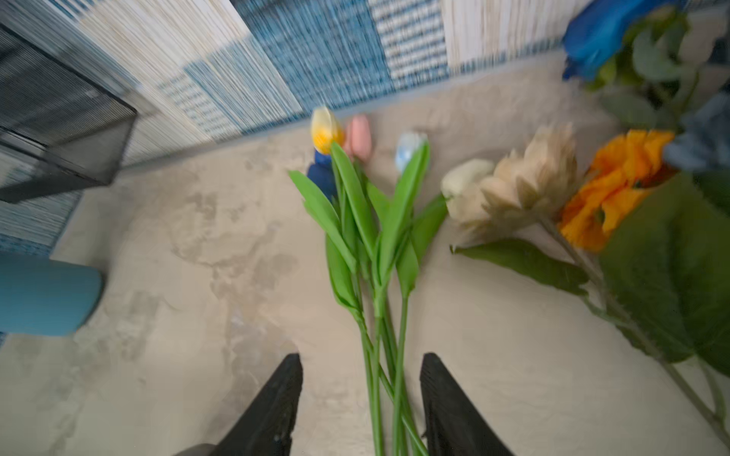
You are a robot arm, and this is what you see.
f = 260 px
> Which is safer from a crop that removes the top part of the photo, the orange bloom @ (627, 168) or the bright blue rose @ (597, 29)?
the orange bloom
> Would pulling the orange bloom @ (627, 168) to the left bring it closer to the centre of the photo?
yes
